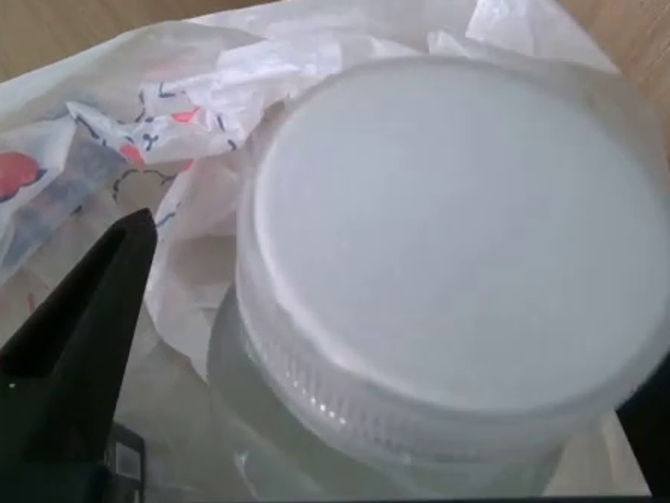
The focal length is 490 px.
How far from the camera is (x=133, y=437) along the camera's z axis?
20.2cm

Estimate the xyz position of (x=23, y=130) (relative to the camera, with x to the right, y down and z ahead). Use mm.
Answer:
(-149, -58, 225)

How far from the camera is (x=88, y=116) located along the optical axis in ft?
0.737

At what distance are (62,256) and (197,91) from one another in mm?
111

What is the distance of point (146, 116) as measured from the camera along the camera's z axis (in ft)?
0.724

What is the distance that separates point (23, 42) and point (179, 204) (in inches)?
7.45

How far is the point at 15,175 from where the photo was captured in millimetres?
227

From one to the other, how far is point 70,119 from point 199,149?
0.068 m

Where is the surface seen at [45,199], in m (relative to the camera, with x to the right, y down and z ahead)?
(-0.143, -0.026, 0.235)

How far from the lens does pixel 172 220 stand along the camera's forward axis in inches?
9.17

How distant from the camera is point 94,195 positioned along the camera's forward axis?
0.259m

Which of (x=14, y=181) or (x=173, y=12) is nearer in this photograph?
(x=14, y=181)

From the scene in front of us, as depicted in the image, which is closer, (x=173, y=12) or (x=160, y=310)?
(x=160, y=310)

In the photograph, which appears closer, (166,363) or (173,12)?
(166,363)

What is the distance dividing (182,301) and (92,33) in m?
0.203

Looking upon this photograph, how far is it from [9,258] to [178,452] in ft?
0.406

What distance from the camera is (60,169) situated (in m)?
0.233

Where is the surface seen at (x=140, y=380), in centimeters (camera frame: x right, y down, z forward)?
(-8.9, 5.9, 22.2)

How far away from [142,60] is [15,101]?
2.17 inches

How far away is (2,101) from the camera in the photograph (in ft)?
0.638

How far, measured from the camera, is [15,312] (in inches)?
9.06
